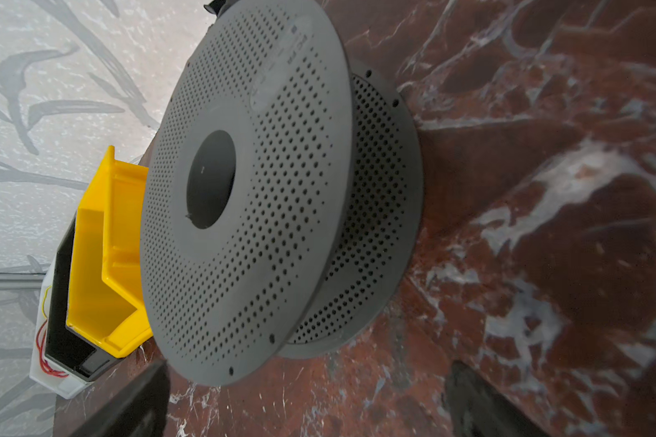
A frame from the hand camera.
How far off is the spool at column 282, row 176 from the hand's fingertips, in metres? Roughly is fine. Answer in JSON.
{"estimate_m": 0.07}
